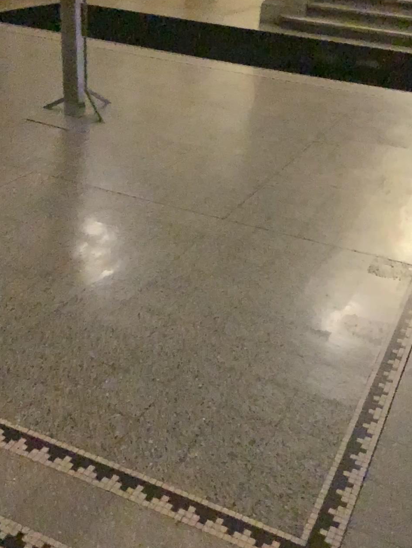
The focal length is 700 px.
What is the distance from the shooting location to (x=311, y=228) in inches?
141

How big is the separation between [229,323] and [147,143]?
7.22 feet

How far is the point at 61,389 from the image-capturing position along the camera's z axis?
7.53 feet

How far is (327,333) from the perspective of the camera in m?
2.71

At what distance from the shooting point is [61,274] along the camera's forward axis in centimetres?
299

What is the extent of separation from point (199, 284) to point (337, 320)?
0.61 meters

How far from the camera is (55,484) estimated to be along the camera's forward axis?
6.32ft

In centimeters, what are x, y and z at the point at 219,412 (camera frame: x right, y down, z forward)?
(4, 45, 225)

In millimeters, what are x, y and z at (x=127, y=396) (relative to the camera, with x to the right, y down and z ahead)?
(-259, 403, 2293)

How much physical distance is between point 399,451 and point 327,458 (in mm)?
236

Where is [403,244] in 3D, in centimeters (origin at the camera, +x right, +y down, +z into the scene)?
(99, -14, 347)

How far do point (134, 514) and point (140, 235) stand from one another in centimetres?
175

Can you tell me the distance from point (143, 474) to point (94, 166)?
254 centimetres

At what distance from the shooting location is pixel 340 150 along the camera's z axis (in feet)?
15.6

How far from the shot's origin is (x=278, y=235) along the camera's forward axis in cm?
349

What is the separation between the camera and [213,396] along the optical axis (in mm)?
2325

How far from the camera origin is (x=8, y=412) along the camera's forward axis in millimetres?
2173
